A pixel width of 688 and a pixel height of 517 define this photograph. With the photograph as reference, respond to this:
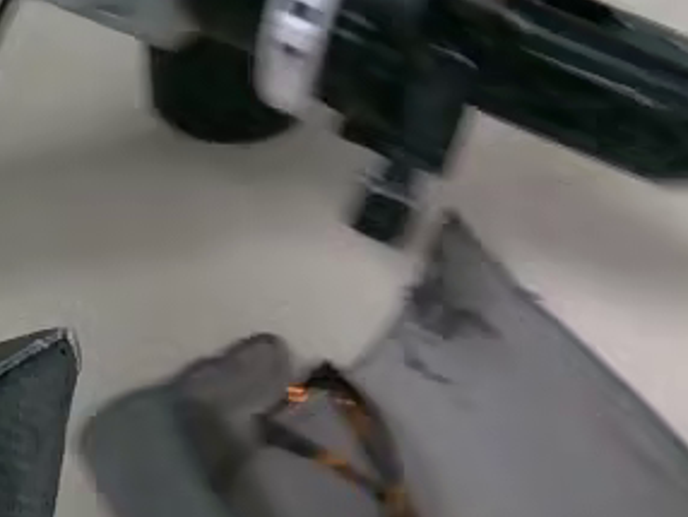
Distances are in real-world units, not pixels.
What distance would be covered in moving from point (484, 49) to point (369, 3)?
0.027m

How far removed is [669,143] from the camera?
0.719ft

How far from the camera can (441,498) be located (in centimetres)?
23.4

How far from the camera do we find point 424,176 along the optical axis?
0.215 m

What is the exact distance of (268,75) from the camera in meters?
0.218

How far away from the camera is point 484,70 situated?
21.2 centimetres

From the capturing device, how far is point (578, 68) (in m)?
0.212

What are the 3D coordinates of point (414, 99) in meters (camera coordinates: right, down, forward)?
(0.016, -0.035, 0.212)

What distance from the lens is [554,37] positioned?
0.211 metres

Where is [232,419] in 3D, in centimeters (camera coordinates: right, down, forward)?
(-2.9, 4.2, 24.6)

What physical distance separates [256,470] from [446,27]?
11.5cm

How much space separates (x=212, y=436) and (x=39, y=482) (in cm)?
15.6

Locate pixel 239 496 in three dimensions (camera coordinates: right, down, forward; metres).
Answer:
(-0.025, 0.058, 0.228)

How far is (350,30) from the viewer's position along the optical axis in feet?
0.689

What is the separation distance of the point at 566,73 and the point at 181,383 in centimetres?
12.5

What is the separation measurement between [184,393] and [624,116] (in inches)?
5.08

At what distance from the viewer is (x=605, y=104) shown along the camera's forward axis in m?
0.215
